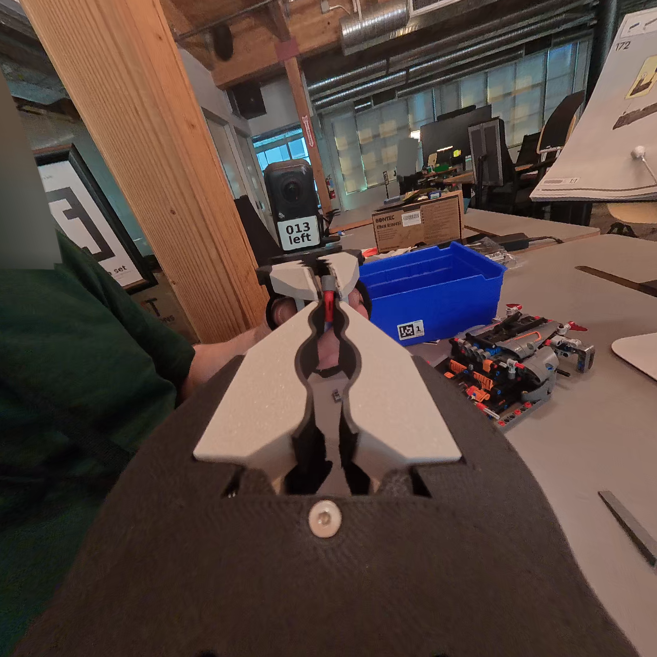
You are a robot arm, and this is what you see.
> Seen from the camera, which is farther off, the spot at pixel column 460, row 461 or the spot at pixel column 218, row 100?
the spot at pixel column 218, row 100
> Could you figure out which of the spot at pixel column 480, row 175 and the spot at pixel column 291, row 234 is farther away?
the spot at pixel column 480, row 175
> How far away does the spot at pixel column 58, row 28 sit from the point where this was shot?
47.8 cm
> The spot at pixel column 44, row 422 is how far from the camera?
18.9 cm
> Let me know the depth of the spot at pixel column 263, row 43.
405.4 cm
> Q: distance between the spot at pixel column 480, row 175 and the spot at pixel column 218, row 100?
464.0 cm
